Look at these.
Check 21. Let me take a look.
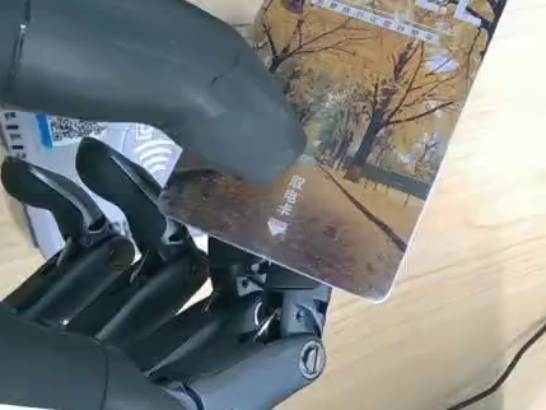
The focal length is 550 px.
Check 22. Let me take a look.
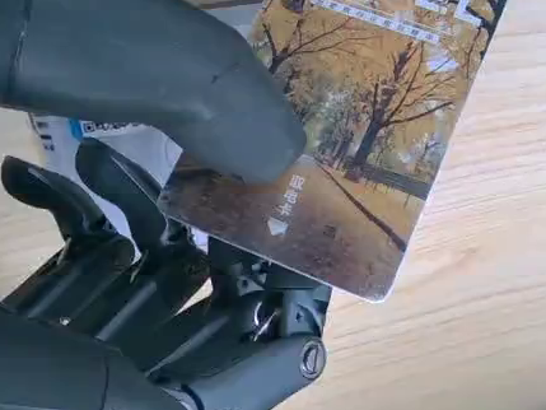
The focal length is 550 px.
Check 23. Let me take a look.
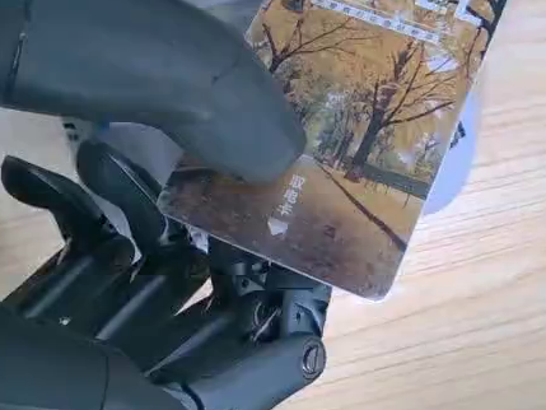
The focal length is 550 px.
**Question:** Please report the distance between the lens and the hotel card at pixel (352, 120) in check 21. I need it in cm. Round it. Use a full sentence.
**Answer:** The hotel card at pixel (352, 120) in check 21 has a depth from the camera of 13 cm.

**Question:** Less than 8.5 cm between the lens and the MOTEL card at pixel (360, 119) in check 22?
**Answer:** no

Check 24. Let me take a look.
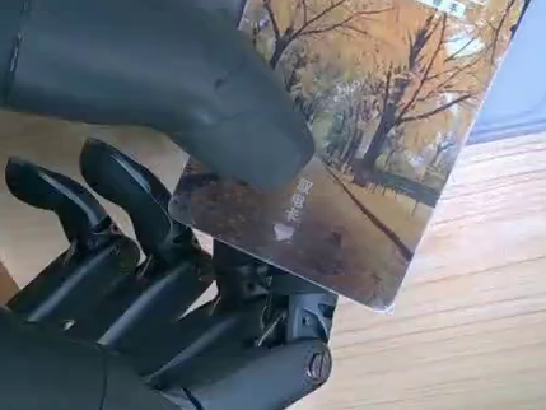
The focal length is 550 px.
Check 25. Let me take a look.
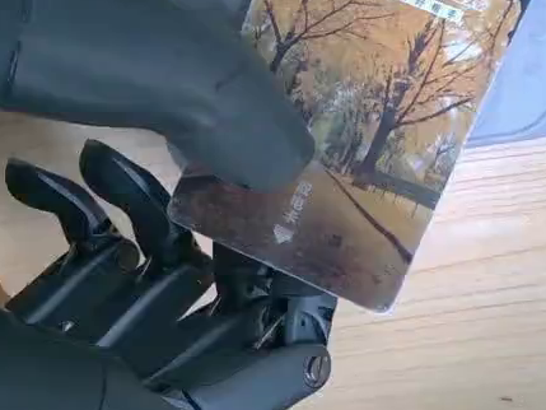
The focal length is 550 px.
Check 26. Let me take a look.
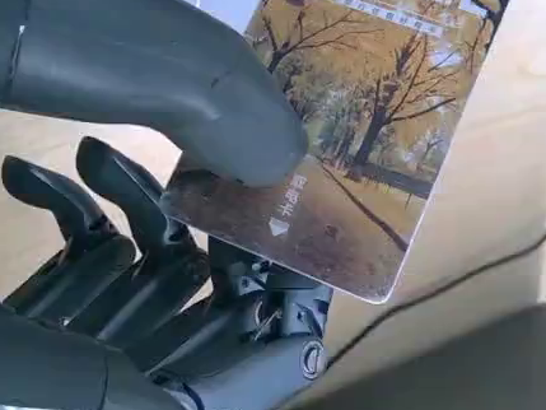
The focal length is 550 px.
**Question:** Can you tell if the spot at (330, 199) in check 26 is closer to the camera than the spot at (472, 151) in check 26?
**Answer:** yes

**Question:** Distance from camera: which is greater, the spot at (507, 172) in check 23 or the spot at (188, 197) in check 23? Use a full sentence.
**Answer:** Seen from the camera, of the spot at (507, 172) in check 23 and the spot at (188, 197) in check 23 the further one is the spot at (507, 172) in check 23.

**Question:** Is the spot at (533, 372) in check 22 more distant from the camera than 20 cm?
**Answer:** yes

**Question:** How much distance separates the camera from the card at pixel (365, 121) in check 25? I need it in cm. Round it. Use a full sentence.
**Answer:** Along the camera's viewing axis, the card at pixel (365, 121) in check 25 is 13 cm out.

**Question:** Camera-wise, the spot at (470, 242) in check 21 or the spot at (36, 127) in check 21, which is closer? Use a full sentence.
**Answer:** Of the two, the spot at (470, 242) in check 21 and the spot at (36, 127) in check 21, the one nearest the camera is the spot at (36, 127) in check 21.

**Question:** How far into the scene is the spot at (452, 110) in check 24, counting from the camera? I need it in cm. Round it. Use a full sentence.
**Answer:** The camera depth at the spot at (452, 110) in check 24 is 12 cm.

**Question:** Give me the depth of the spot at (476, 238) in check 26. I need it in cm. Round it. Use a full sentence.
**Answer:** The camera depth at the spot at (476, 238) in check 26 is 41 cm.

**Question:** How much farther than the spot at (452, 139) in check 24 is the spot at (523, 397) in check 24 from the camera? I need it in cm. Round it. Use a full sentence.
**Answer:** The additional distance from the camera to the spot at (523, 397) in check 24, beyond the spot at (452, 139) in check 24, is 12 cm.

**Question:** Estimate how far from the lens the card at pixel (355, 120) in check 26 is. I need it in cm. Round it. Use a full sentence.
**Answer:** The camera's distance to the card at pixel (355, 120) in check 26 comes out to 13 cm.

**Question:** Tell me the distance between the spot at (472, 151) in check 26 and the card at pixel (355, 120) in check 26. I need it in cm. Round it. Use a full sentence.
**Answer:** Taking depth into account, the spot at (472, 151) in check 26 and the card at pixel (355, 120) in check 26 are 26 cm apart.

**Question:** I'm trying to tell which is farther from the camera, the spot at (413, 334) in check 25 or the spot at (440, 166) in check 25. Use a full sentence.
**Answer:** Given the spot at (413, 334) in check 25 and the spot at (440, 166) in check 25, the farther one from the lens is the spot at (413, 334) in check 25.

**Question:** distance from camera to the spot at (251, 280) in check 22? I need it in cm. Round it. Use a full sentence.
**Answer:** The camera depth at the spot at (251, 280) in check 22 is 13 cm.

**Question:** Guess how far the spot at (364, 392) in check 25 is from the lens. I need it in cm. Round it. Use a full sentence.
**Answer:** The spot at (364, 392) in check 25 lies at roughly 27 cm from the camera.

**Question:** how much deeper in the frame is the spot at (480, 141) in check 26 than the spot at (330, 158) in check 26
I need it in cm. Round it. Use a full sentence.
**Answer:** The distance from the camera to the spot at (480, 141) in check 26 exceeds that to the spot at (330, 158) in check 26 by 24 cm.

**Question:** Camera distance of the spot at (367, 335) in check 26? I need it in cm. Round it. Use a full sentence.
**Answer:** Seen from the camera, the spot at (367, 335) in check 26 lies at a depth of 42 cm.

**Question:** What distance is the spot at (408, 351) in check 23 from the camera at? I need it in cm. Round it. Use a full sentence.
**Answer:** The picture puts the spot at (408, 351) in check 23 at a depth of 26 cm.

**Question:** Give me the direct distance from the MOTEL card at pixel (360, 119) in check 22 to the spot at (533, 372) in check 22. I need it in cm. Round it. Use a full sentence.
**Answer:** The 3D distance between the MOTEL card at pixel (360, 119) in check 22 and the spot at (533, 372) in check 22 comes to 30 cm.

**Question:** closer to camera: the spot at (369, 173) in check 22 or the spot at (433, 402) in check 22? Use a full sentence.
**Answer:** Of the spot at (369, 173) in check 22 and the spot at (433, 402) in check 22, the shallower in depth is the spot at (369, 173) in check 22.

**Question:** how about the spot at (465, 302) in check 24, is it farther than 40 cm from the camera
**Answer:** no

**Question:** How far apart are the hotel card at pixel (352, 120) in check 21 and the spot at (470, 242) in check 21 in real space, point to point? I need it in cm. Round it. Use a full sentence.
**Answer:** The spot at (470, 242) in check 21 lies at a distance from the hotel card at pixel (352, 120) in check 21 of about 28 cm.

